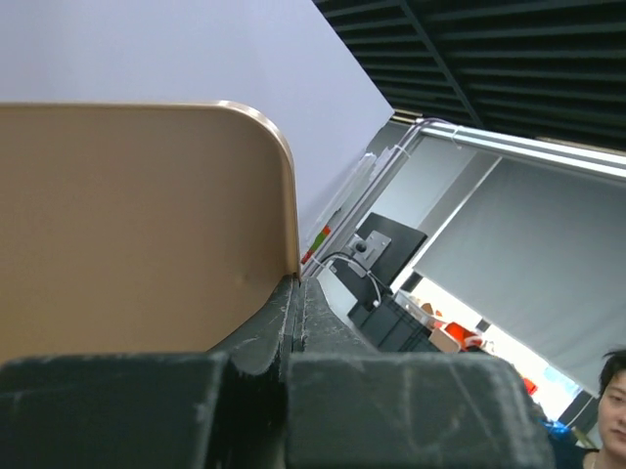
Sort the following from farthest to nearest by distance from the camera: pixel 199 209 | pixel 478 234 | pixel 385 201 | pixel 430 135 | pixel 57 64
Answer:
pixel 385 201 > pixel 478 234 > pixel 430 135 > pixel 57 64 > pixel 199 209

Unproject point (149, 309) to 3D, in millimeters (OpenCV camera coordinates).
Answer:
(-68, 28, 156)

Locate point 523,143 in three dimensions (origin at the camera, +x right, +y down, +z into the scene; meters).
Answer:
(0.376, -0.175, 0.685)

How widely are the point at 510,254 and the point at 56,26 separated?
322.2cm

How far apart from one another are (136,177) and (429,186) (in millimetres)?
4072

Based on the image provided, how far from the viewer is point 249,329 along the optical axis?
91 millimetres

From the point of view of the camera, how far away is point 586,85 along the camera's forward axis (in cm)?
243.4

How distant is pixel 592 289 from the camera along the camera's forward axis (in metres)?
2.579

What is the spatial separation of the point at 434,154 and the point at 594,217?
1733 millimetres

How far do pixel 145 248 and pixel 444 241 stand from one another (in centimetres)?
366.4

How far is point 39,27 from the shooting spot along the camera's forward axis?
0.602 metres

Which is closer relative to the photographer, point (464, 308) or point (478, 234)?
point (464, 308)

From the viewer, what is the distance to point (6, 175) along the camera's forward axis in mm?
138

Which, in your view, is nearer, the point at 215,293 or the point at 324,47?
the point at 215,293

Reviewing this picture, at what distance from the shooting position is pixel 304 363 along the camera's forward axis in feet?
0.113

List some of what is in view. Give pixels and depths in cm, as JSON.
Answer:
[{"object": "lid", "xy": [127, 225], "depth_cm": 14.2}]

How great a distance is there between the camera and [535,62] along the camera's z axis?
2613 mm

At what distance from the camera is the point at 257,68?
813 millimetres
